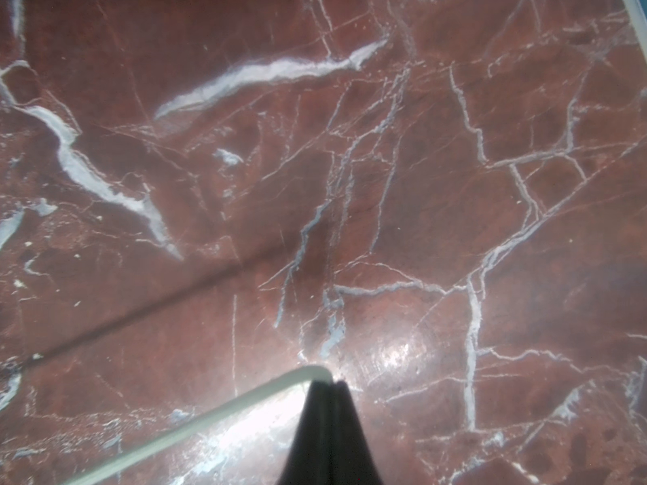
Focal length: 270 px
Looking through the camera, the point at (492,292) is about 15.3 cm away.
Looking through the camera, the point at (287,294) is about 15.5 cm away.
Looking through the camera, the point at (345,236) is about 15.3 cm away.
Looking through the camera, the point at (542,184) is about 15.0 cm away.
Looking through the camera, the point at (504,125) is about 14.8 cm away.
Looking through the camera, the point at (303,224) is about 15.2 cm away.
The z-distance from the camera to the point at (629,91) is 14.6 cm.
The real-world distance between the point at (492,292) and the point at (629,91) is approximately 12.6 cm.
